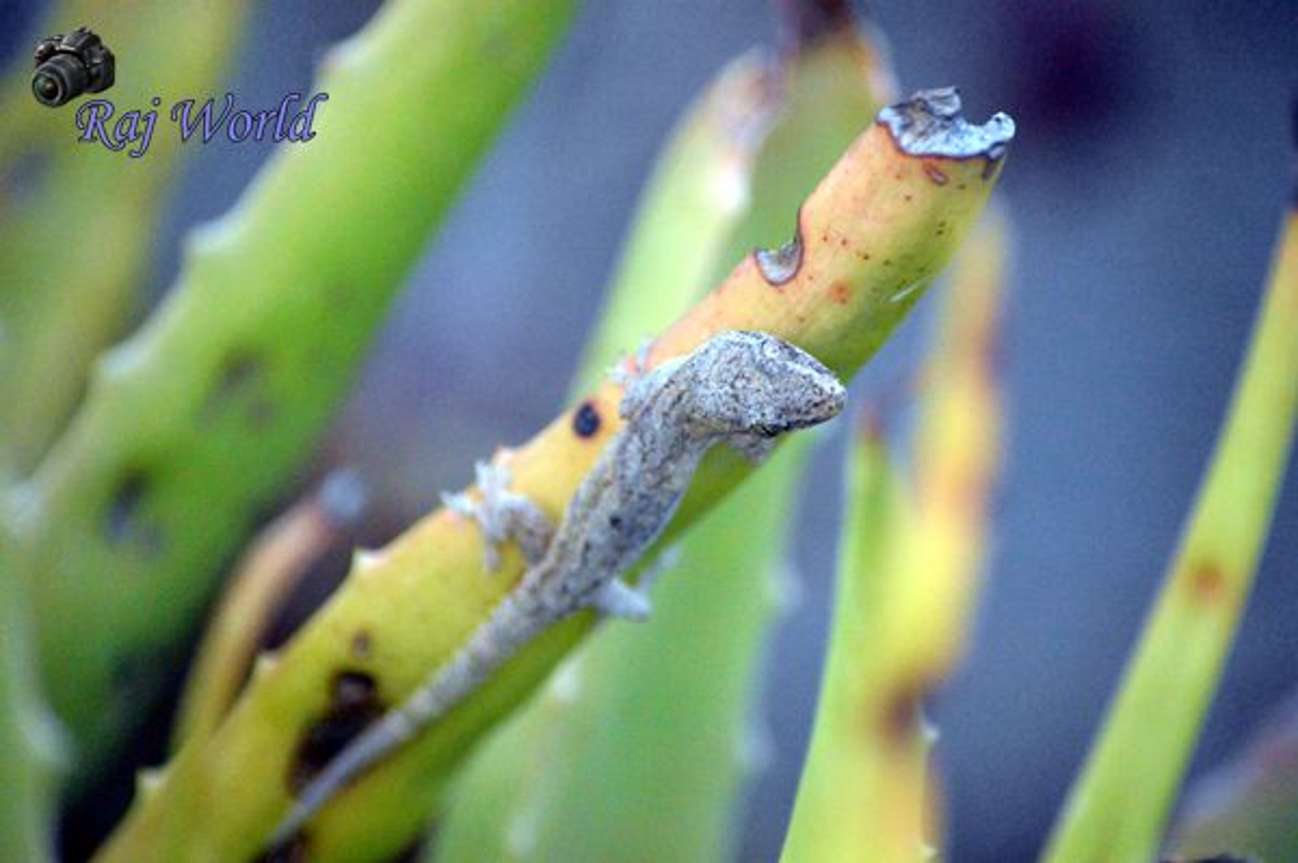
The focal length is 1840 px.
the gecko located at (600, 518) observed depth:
18.6 centimeters
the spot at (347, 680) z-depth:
17.9 centimeters
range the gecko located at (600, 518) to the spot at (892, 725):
3.8 centimeters
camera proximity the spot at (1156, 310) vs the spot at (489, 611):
the spot at (489, 611)
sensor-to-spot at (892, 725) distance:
16.8 centimeters
